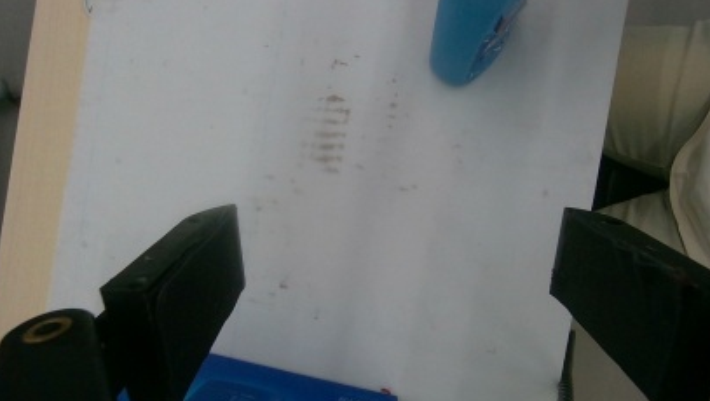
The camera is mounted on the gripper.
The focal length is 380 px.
Prompt: The spot at 323,89 to the bottle at 473,33, how far?
Response: 158 mm

Prompt: Tell me how far into the scene the bottle at 473,33 sits, measured from the camera.
Response: 234 mm

Prompt: What's the camera-distance offset of the spot at 623,215 beyond the spot at 250,309?
Response: 111 mm

